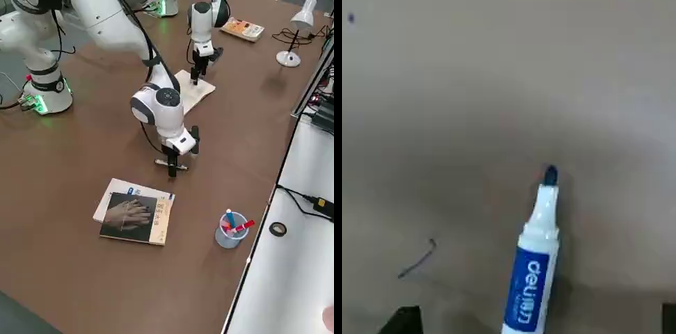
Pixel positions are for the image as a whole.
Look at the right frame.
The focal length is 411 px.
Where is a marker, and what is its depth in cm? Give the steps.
Pixel: (529, 283)
Endpoints: (508, 289), (550, 296)
Size in the image = √((550 - 508)² + (296 - 289)²) = 43 px
Actual size ≈ 1.5 cm
Depth = focal length · actual size / size in the image = 411 · 1.5 / 43 = 14.3 cm
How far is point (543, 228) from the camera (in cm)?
14.5
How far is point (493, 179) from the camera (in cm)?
15.5
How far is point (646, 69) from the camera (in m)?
0.152
